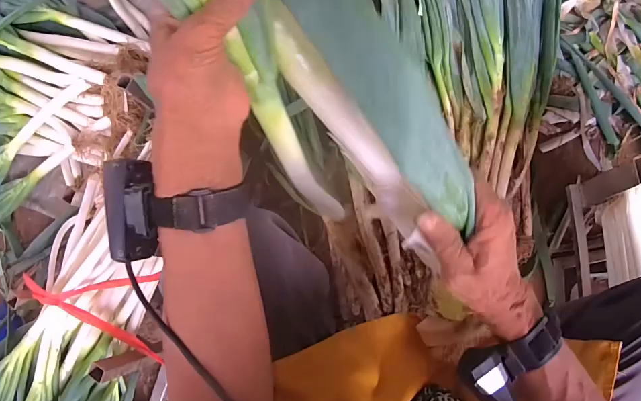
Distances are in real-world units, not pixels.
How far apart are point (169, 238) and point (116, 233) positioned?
0.123ft

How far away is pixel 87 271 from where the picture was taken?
20.73 inches

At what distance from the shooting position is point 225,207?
0.260m

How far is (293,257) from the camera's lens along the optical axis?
1.175 ft

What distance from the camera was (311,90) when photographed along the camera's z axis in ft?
0.978

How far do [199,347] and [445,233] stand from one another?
0.633ft

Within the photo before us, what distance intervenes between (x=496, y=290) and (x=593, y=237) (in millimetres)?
676

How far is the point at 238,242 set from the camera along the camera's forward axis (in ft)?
0.898

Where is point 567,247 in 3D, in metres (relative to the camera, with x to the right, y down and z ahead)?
(0.516, 0.110, 0.754)

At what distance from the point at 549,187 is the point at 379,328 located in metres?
0.566

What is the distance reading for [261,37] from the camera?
0.862ft

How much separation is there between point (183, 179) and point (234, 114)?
53 millimetres

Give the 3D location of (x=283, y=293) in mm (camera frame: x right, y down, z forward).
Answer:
(-29, 76, 328)

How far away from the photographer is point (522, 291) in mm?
312

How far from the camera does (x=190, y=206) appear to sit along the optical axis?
24.6 cm

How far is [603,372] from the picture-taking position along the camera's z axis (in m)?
0.353

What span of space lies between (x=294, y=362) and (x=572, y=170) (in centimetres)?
79.5

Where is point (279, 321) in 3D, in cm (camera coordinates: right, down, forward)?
(-3.2, 9.6, 31.8)
